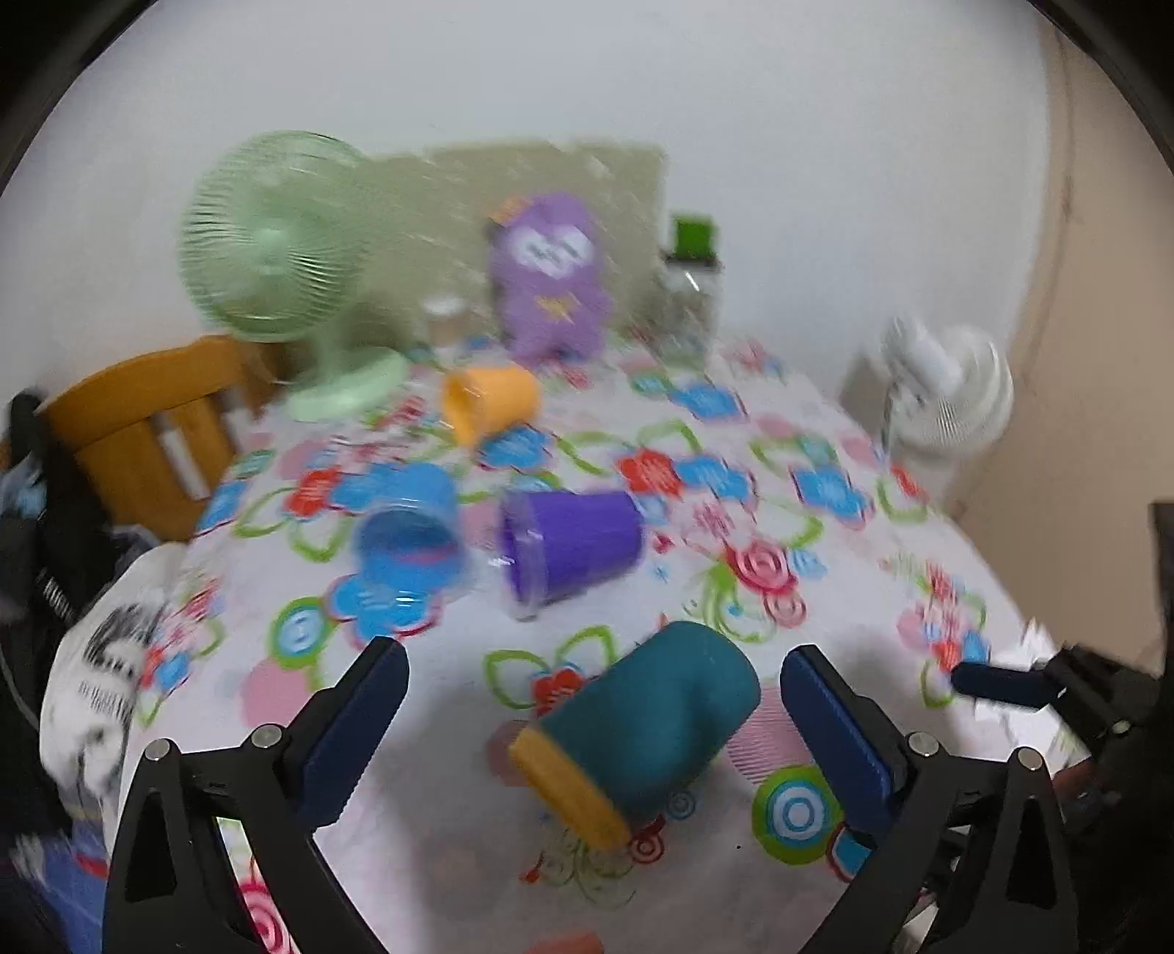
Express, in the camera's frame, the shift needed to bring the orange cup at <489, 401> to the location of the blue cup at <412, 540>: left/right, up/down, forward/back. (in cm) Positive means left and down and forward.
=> (4.0, 11.2, -6.3)
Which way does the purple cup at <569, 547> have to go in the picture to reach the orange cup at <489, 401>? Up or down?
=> up
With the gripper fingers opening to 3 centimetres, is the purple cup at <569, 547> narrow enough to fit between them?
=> no
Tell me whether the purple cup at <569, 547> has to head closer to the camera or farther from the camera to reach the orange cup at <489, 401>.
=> farther
